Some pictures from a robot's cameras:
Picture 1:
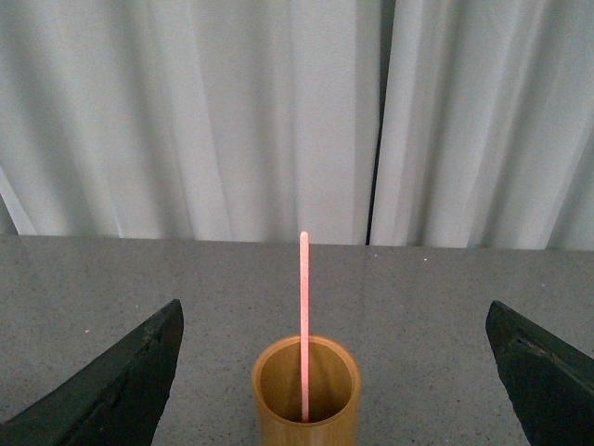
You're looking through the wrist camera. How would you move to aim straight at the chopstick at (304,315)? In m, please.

left by 0.003, down by 0.132

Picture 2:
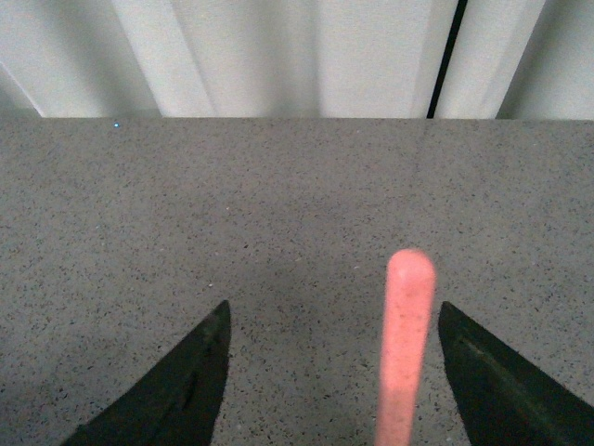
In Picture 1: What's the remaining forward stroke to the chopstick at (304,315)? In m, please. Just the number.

0.137

